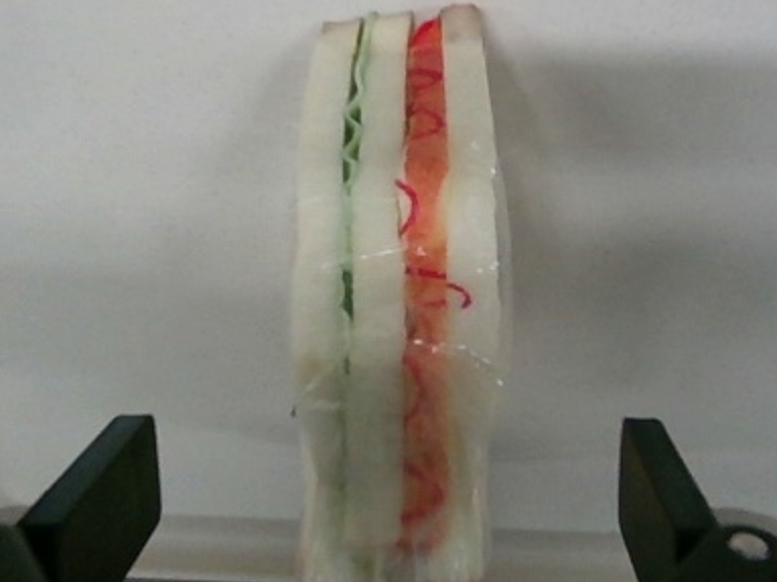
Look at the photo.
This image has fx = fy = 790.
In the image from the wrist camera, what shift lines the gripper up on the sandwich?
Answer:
right 0.1 centimetres / up 2.4 centimetres
